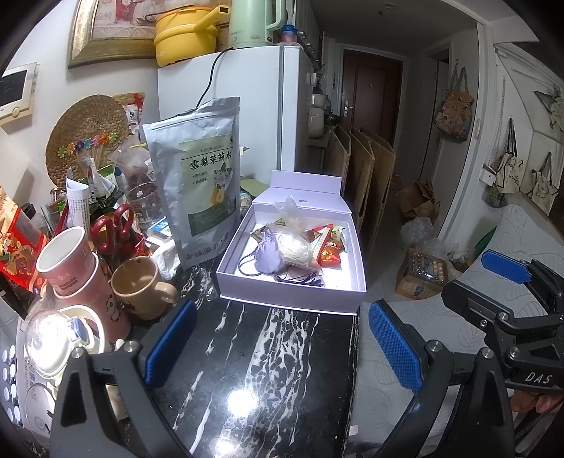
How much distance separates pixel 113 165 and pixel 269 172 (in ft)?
1.538

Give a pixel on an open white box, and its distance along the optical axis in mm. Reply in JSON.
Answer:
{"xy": [282, 299], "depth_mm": 316}

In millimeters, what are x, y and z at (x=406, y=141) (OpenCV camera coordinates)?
(1810, -1390, 2513)

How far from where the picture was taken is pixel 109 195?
291mm

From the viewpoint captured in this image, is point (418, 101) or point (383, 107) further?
point (383, 107)

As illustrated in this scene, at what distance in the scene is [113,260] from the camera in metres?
0.274

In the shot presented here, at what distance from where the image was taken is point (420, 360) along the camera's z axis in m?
0.060

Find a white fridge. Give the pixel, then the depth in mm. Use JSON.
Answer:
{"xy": [247, 106], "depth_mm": 553}

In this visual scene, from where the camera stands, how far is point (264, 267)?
371 mm

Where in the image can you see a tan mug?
[141, 287]

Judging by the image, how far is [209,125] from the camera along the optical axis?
30.8cm

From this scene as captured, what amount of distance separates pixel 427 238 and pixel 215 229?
1.571m

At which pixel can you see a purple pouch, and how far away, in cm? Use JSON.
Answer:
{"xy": [270, 255], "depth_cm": 36.2}

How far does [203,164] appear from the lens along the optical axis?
322 mm

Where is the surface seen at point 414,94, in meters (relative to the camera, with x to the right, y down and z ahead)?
(1.833, -1.980, 2.075)

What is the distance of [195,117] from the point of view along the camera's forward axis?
0.921 ft

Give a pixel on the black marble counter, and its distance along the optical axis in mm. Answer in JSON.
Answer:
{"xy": [254, 370], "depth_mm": 244}

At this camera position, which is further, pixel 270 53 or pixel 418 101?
pixel 418 101

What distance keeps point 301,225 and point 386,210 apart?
2020 mm

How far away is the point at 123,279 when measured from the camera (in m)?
0.279

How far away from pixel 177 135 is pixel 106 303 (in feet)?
0.841

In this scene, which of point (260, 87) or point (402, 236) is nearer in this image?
point (260, 87)

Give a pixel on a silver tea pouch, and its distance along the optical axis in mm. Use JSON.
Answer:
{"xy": [197, 183], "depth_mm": 325}
